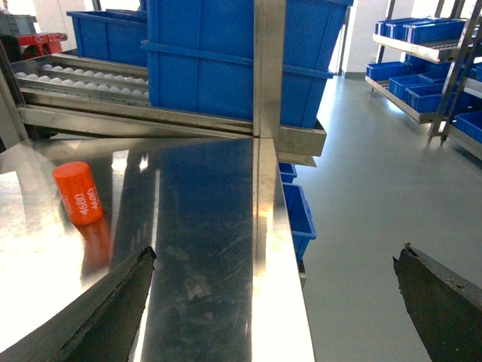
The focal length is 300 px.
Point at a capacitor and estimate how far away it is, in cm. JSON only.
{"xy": [77, 193], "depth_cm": 42.1}
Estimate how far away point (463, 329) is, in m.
0.071
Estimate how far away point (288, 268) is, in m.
0.376
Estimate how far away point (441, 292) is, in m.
0.077
